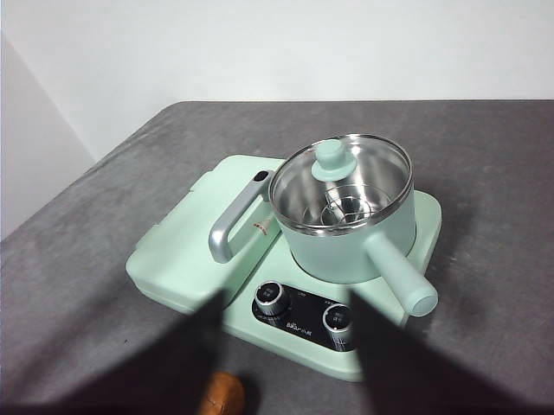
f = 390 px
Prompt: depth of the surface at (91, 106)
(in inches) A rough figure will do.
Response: Roughly 54 inches from the viewpoint.

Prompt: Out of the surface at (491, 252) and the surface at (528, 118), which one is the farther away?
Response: I think the surface at (528, 118).

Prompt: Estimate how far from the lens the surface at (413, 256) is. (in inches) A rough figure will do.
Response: That's 17 inches.

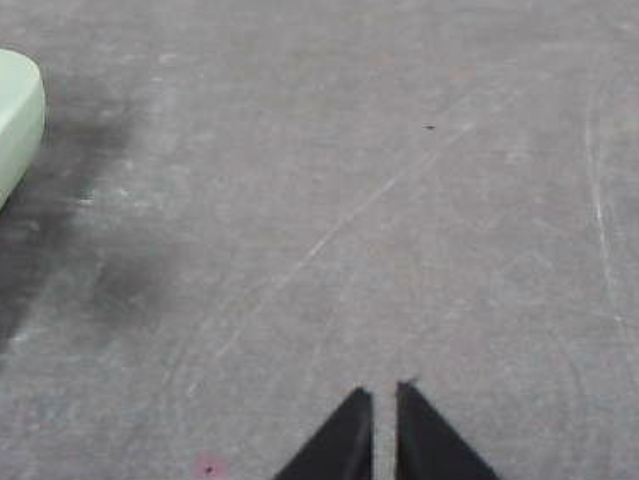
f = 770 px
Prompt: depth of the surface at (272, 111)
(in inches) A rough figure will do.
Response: Roughly 18 inches from the viewpoint.

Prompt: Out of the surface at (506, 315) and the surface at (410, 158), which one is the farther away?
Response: I think the surface at (410, 158).

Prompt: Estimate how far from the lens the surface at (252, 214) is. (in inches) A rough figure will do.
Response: That's 15 inches.

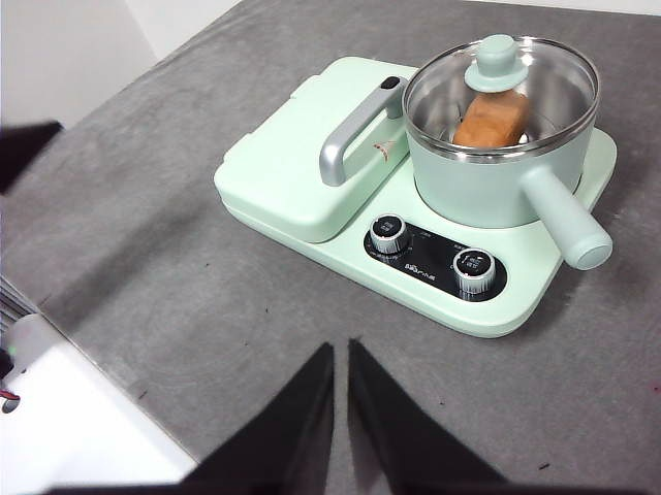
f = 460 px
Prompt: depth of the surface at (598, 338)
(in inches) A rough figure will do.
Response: Roughly 15 inches from the viewpoint.

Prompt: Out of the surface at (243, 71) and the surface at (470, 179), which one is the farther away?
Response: I think the surface at (243, 71).

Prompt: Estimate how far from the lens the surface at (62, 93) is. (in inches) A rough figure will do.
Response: That's 55 inches.

